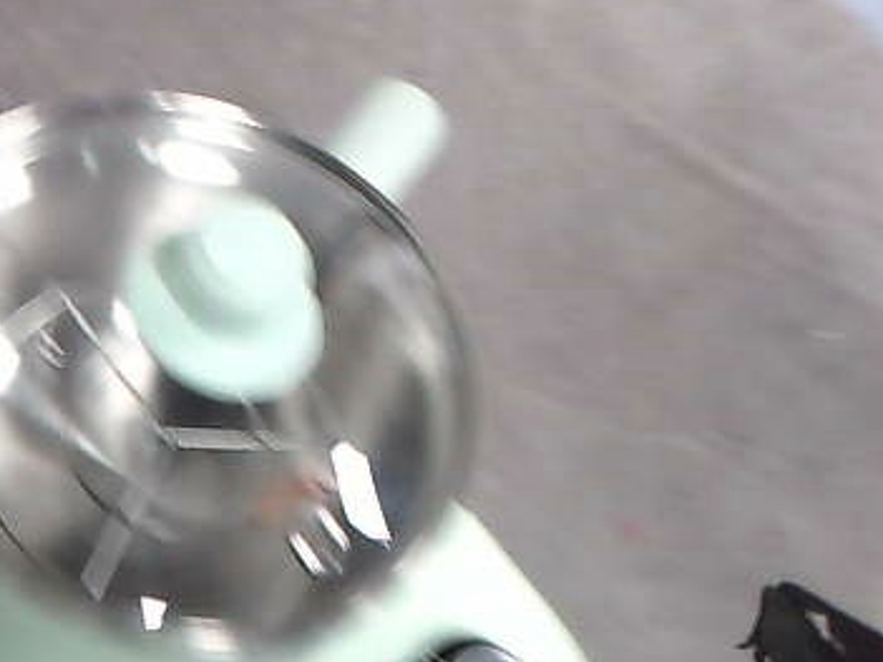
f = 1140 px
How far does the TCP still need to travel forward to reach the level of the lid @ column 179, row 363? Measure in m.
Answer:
~0.152 m
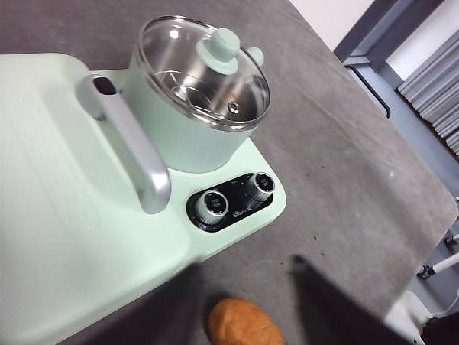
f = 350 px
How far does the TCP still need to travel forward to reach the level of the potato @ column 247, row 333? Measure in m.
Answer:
~0.166 m
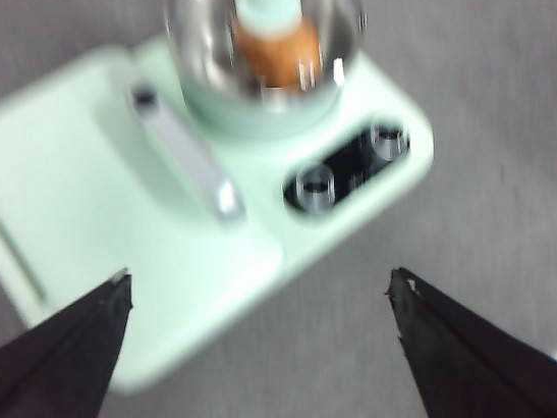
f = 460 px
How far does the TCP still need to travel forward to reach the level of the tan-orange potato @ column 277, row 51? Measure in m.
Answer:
~0.259 m
